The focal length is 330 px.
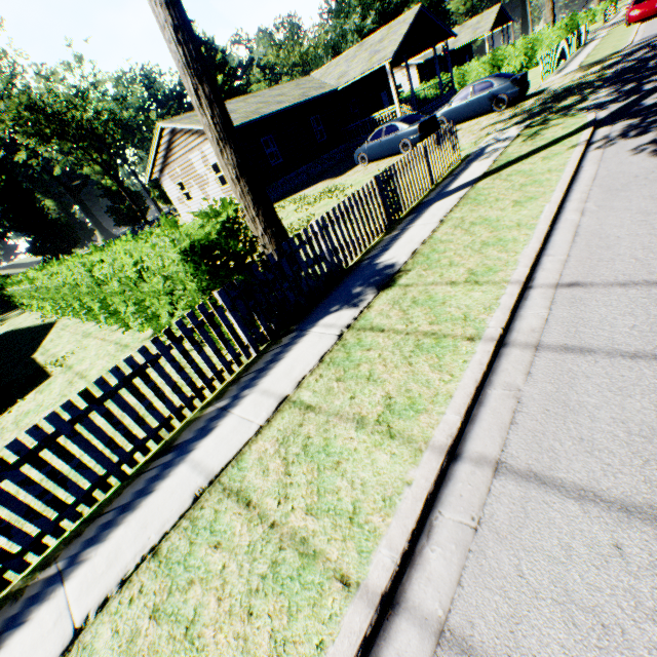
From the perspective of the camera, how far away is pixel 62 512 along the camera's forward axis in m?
3.77

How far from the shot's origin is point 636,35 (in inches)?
784

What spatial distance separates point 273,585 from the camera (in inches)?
96.3

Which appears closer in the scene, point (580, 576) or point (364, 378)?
point (580, 576)

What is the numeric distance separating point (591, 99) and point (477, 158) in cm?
502

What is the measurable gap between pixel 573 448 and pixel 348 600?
200cm

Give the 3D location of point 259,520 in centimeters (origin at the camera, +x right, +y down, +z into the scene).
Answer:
(-62, 172, 293)

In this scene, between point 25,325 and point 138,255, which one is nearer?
point 138,255

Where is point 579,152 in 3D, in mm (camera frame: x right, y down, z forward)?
(5572, -3909, 7293)

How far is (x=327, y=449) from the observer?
3285 mm

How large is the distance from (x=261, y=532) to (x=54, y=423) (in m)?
2.70

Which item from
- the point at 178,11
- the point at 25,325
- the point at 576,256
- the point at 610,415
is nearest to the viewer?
the point at 610,415

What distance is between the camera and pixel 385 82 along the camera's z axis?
28859mm

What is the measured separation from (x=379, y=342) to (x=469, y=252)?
2.48 meters

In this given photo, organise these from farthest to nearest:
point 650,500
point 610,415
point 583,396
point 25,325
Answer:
point 25,325
point 583,396
point 610,415
point 650,500

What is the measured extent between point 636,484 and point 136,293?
26.1 feet

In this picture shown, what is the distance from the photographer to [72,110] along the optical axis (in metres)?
41.6

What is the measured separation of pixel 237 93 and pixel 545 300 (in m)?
76.9

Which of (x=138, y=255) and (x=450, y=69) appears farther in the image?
(x=450, y=69)

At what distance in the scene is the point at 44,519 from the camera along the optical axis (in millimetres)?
3656

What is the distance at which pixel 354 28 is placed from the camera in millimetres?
56969

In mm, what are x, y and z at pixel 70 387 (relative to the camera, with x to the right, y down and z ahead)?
(-6220, 1422, 7914)

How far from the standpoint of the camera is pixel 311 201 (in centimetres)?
1559
